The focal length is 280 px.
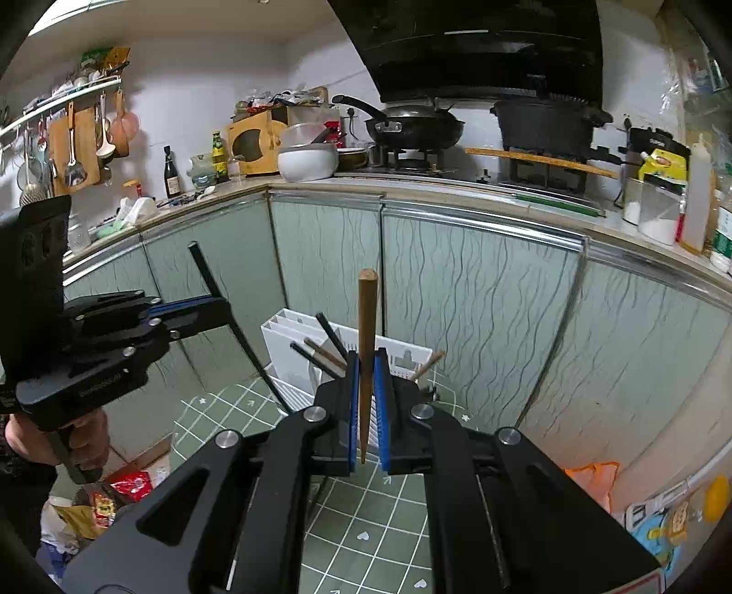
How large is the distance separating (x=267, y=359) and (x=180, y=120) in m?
1.18

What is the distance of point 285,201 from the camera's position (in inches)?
32.50

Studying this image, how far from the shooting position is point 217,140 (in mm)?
1089

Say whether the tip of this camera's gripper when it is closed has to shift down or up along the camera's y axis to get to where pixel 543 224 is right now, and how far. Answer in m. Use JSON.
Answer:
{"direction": "up", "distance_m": 0.159}

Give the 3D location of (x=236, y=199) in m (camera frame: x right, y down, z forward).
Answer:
(-0.396, -0.290, 0.786)

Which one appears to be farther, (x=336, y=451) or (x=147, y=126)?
(x=147, y=126)

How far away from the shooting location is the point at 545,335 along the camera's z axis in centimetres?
49.4

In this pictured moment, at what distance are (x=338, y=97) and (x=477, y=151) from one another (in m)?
0.35

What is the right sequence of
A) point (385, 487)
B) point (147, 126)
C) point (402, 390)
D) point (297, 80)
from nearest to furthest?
point (402, 390) → point (385, 487) → point (147, 126) → point (297, 80)

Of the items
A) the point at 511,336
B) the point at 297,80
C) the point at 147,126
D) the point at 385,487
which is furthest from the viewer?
the point at 297,80

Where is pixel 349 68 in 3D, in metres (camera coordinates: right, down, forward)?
(-0.065, -1.084, 1.042)

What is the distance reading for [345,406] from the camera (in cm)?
8.6

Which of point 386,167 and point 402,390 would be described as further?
point 386,167

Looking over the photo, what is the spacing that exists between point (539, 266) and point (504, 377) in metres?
0.29

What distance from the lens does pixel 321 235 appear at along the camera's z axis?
79.1 centimetres

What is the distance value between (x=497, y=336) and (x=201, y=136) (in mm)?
1440

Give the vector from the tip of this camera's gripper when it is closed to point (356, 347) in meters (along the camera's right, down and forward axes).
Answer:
(-0.010, 0.043, 0.267)

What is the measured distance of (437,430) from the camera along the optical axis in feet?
0.23

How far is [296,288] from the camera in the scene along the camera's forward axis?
989 mm

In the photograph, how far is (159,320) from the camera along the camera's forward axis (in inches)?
4.95

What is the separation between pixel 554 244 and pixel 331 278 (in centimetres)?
61.5

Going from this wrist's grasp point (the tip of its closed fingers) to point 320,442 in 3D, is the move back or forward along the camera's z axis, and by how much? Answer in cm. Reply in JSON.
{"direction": "back", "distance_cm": 5.7}

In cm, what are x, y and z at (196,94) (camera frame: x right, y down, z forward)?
(-80.0, -95.2, 91.9)

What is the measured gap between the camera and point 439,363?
0.72 metres

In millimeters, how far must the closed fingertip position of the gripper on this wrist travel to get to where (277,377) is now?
348

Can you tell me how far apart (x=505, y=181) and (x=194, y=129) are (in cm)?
131.7
